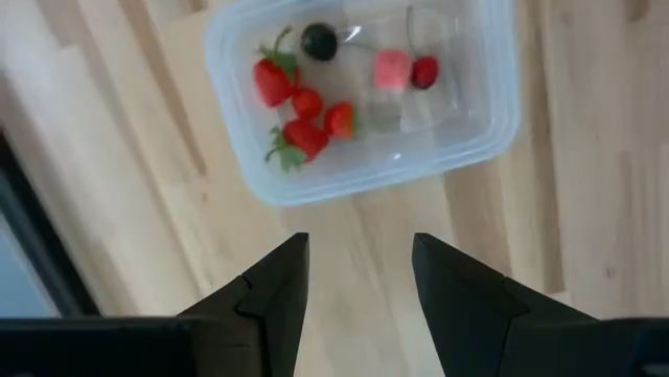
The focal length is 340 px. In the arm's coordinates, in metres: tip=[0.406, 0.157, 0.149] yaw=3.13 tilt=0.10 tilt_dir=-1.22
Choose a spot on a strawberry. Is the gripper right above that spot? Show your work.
Strawberry: pixel (300, 141)
Spot straight below the gripper: (358, 165)
Error right in the image: about -0.043 m
Error up in the image: about 0.019 m
Image right, in the arm's axes = (cos(yaw), sin(yaw)) = (cos(3.13), sin(3.13)) = (-1.000, 0.012)
Image up, in the arm's axes = (-sin(yaw), cos(yaw)) = (-0.012, -1.000)
Move = error right * image right + error up * image up = -0.043 * (-1.000, 0.012) + 0.019 * (-0.012, -1.000) = (0.043, -0.020) m
Target = tip + move = (0.406, 0.157) + (0.043, -0.020) = (0.449, 0.137) m
Distance to move = sqrt(0.043^2 + (-0.020)^2) = 0.047 m
Lined up (within 0.02 m)? 0.047 >= 0.02, so no
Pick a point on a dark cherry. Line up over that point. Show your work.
Dark cherry: pixel (319, 41)
Spot straight below the gripper: (358, 165)
Error right in the image: about -0.028 m
Error up in the image: about 0.088 m
Image right, in the arm's axes = (cos(yaw), sin(yaw)) = (cos(3.13), sin(3.13)) = (-1.000, 0.012)
Image up, in the arm's axes = (-sin(yaw), cos(yaw)) = (-0.012, -1.000)
Move = error right * image right + error up * image up = -0.028 * (-1.000, 0.012) + 0.088 * (-0.012, -1.000) = (0.027, -0.088) m
Target = tip + move = (0.406, 0.157) + (0.027, -0.088) = (0.433, 0.069) m
Distance to move = sqrt(0.027^2 + (-0.088)^2) = 0.092 m
Lined up already (within 0.02 m)? 0.092 >= 0.02, so no
